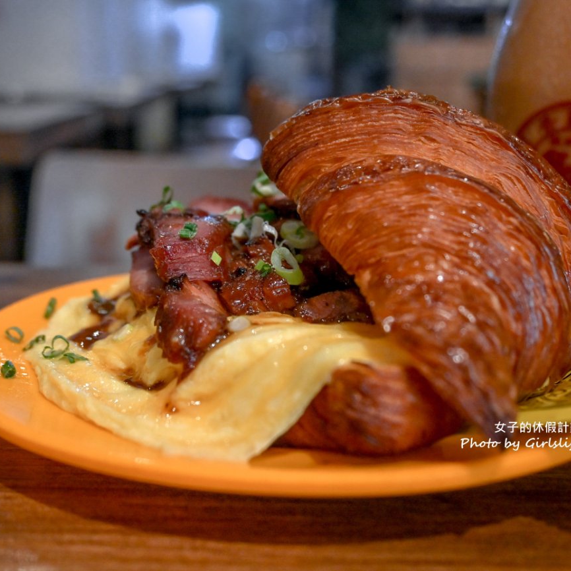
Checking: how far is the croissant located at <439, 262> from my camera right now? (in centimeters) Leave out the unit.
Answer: 29.6
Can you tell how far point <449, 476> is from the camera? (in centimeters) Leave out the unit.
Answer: 27.2
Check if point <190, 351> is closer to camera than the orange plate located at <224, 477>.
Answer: no
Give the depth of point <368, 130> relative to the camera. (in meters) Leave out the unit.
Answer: 0.355
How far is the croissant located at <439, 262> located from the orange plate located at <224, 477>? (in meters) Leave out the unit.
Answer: 0.098
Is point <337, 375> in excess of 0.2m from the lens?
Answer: yes
